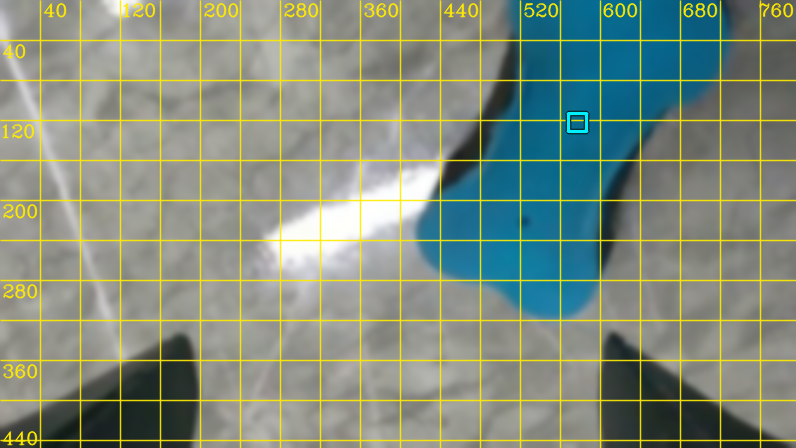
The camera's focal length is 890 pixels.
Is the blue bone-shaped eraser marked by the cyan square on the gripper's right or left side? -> Right
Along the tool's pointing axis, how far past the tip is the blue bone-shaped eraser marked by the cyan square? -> ~3.6 centimeters
